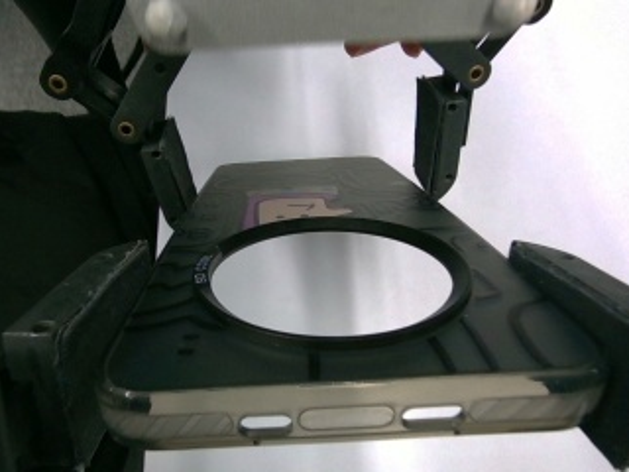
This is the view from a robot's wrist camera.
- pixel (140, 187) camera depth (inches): 11.8
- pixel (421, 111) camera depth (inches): 6.4
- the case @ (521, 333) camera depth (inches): 2.9
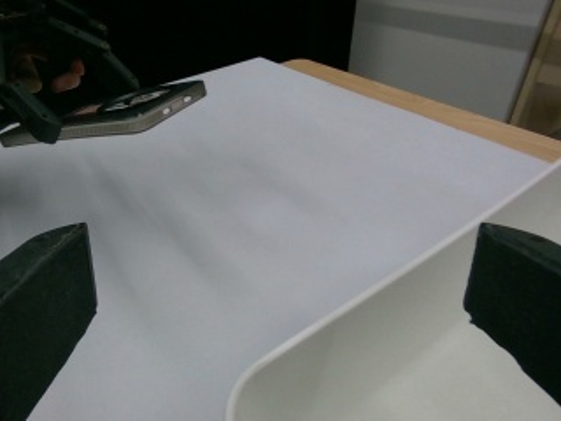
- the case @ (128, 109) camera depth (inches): 8.9
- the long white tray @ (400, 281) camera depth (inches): 6.3
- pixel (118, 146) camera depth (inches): 17.9
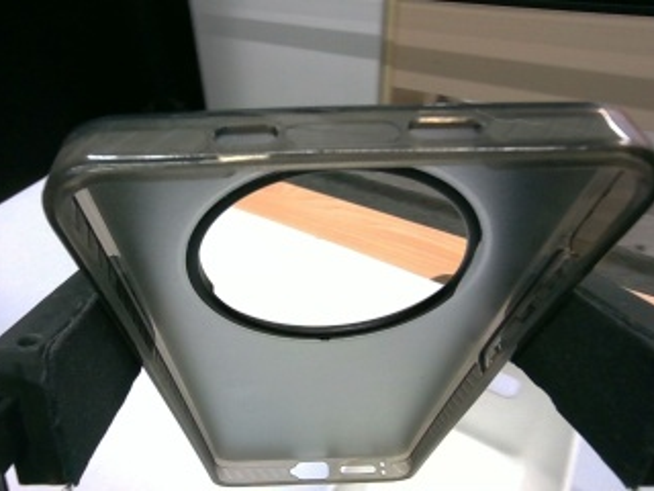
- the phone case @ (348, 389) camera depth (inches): 3.9
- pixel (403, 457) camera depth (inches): 5.8
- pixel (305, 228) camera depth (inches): 20.9
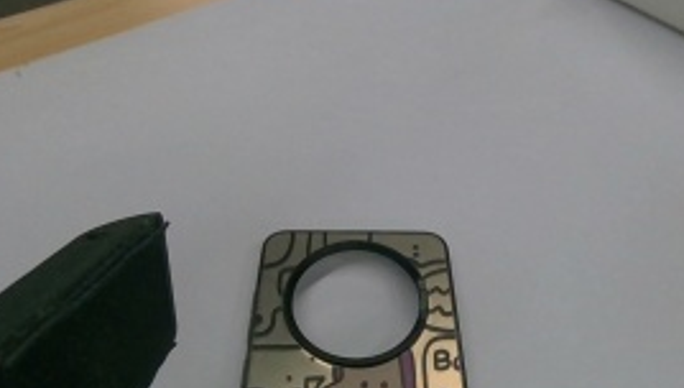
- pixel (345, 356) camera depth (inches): 8.4
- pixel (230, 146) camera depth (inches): 11.4
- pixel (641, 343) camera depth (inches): 8.4
